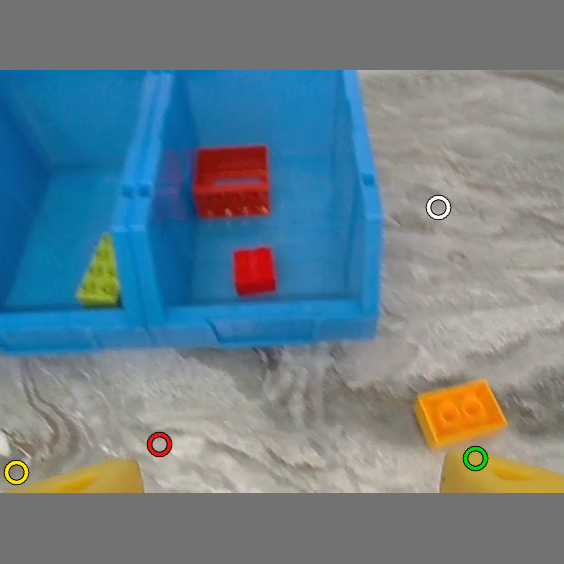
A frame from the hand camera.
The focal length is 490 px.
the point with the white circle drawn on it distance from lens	44.1 centimeters.
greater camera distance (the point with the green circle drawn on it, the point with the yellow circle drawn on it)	The point with the yellow circle drawn on it.
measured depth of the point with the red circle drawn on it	33.1 centimeters.
